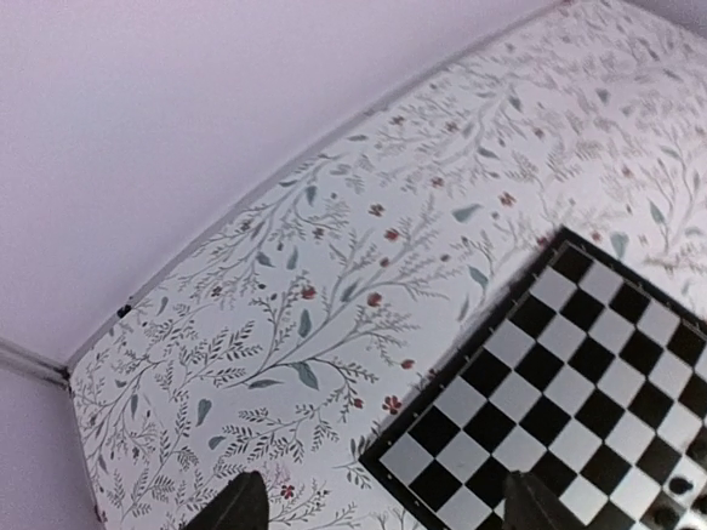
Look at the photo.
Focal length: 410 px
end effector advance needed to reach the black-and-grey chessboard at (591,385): 17.1 centimetres
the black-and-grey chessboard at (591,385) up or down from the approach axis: down
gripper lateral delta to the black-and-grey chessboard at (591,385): right 16.3 centimetres
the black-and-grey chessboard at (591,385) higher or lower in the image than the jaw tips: higher
